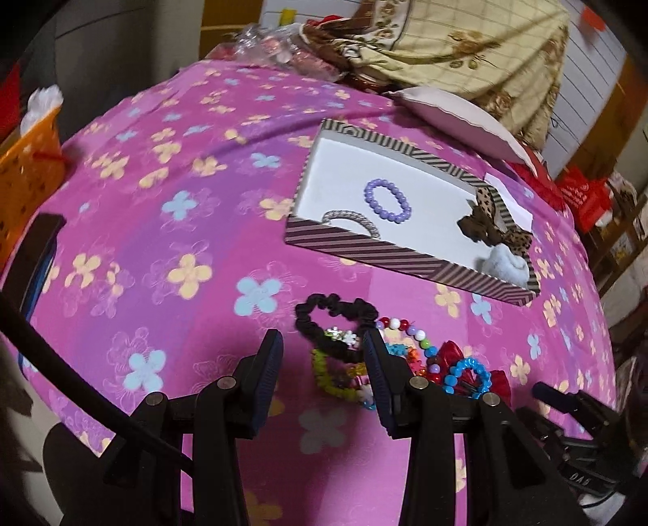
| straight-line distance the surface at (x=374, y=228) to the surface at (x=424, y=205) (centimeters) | 11.7 |
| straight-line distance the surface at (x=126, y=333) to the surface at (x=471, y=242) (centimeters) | 40.8 |
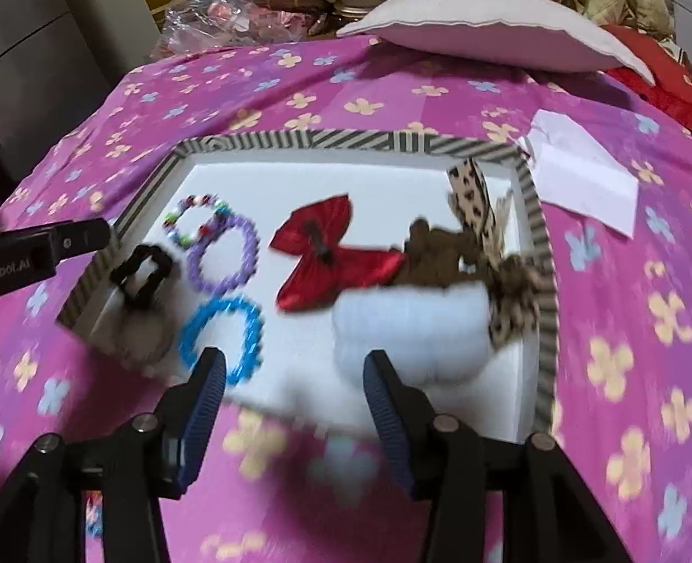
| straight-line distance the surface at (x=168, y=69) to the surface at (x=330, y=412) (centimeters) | 79.0 |
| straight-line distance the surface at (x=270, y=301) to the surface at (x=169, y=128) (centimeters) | 36.7 |
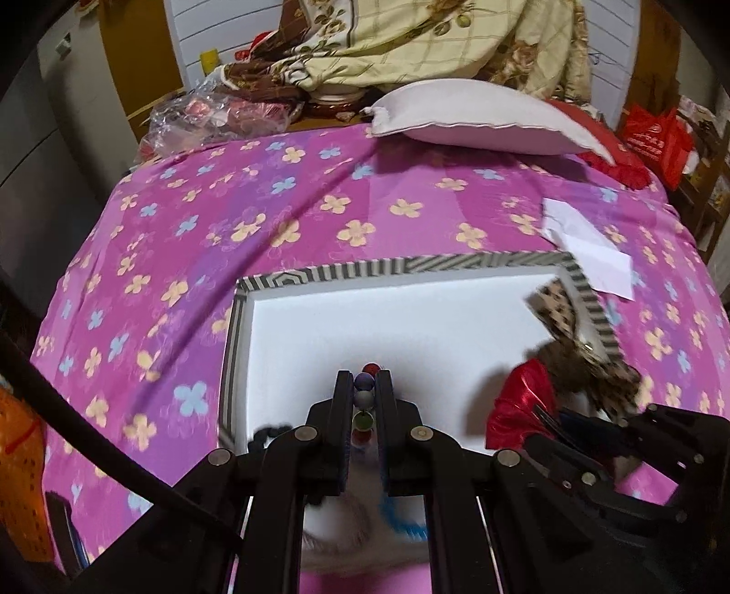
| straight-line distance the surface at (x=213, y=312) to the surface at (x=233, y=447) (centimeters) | 14.1 |
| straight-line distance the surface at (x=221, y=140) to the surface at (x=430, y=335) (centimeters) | 65.5 |
